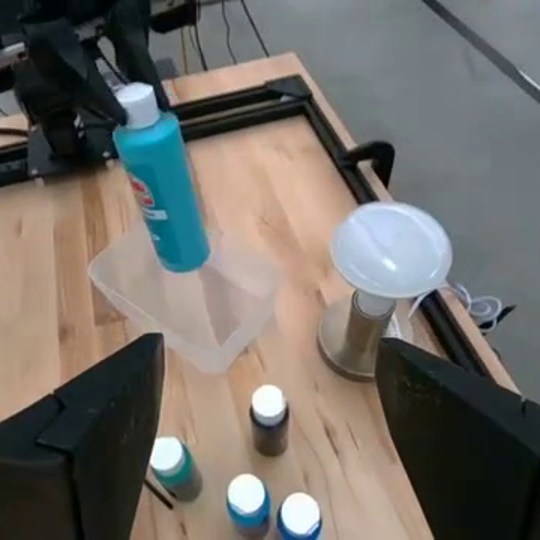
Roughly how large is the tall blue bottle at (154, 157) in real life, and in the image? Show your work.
Real span ≈ 16.1 cm
Edge pixels: (130, 84), (191, 269)
Apparent span = sqrt((191 - 130)^2 + (269 - 84)^2) = 195 px
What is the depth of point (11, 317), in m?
0.585
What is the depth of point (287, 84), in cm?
78.7
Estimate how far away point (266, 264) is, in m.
0.555
